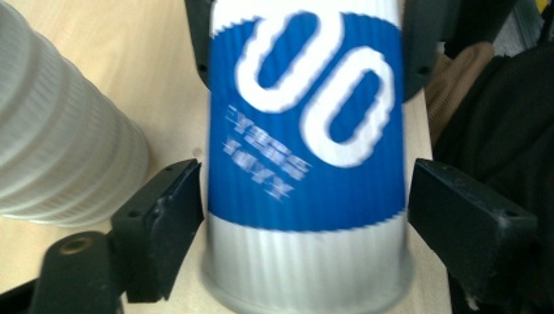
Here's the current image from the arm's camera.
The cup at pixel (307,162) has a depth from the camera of 7 cm.
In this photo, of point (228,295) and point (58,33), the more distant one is point (58,33).
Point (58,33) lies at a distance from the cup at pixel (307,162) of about 27 cm.
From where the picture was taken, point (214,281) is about 9 cm away.
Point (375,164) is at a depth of 8 cm.
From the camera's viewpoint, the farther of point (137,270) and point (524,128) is point (524,128).
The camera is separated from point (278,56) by 7 cm.
